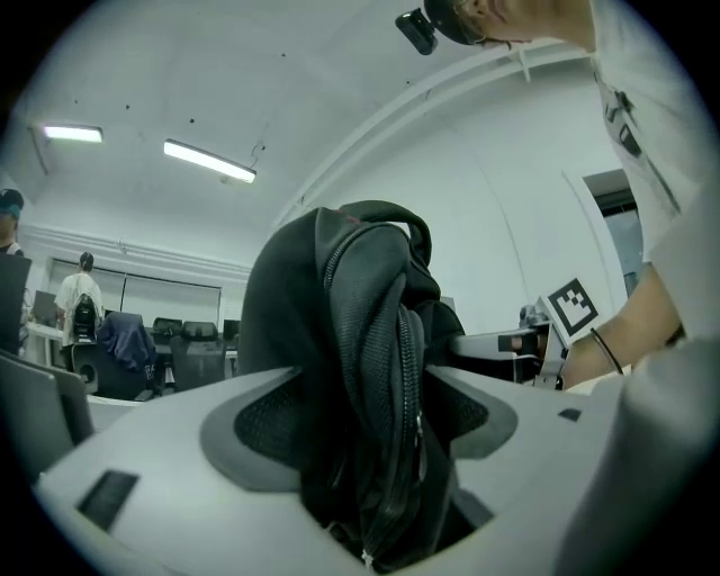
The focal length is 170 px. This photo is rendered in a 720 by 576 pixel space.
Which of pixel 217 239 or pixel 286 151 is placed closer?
pixel 286 151

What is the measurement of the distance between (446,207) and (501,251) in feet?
1.639

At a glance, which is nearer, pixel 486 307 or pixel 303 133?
pixel 486 307

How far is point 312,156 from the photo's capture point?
1873 mm

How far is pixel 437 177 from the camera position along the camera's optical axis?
1.156 meters

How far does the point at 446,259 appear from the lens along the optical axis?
3.491 feet

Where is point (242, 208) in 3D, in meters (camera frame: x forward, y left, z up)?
(2.291, 1.939, 1.274)

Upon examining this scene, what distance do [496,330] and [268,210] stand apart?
10.780 ft

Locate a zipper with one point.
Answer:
(411,428)

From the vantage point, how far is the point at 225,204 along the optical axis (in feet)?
6.840

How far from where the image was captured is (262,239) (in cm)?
278.0

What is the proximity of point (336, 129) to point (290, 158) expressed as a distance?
0.709m

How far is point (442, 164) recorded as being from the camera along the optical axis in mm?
1123

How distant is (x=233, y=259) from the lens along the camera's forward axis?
7.597ft

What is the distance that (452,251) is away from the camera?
40.84 inches

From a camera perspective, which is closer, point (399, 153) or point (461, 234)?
point (461, 234)

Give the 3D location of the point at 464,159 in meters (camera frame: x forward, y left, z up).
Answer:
(1.002, -0.786, 0.980)

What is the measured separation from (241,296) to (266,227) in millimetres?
1283
